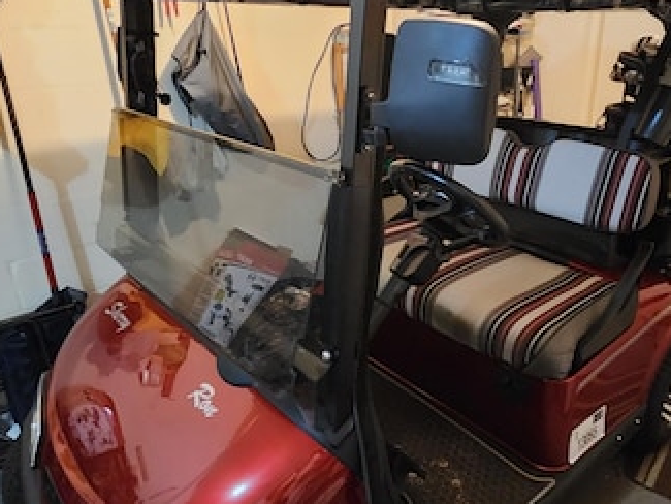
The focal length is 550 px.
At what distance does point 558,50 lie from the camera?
4.09 metres

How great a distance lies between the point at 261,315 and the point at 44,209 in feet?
5.13

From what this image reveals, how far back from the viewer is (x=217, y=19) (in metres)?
2.69

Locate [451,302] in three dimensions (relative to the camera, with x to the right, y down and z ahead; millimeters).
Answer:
(377, 161, 1714)

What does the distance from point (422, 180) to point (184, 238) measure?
0.64m

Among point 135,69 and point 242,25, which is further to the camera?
point 242,25

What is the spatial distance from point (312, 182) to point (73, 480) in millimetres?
731

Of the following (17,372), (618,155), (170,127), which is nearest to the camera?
(170,127)

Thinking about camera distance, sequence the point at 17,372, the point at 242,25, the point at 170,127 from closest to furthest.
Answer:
the point at 170,127
the point at 17,372
the point at 242,25

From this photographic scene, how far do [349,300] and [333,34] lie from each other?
8.04 feet

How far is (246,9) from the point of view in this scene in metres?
2.78

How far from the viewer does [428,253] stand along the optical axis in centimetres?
111

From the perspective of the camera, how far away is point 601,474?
78.1 inches

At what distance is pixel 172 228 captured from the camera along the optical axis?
1.47 meters

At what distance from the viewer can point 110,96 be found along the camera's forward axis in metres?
2.38

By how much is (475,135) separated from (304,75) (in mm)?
2469

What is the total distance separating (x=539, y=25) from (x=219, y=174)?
147 inches

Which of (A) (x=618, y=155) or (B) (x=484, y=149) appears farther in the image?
(A) (x=618, y=155)

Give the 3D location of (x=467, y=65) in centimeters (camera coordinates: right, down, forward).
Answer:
(19, -26, 75)

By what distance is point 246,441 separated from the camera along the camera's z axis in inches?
39.9

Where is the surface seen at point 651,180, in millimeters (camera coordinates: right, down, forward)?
(1024, -230, 1670)

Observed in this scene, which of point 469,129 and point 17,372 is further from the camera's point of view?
point 17,372

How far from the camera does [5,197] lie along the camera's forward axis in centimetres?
222
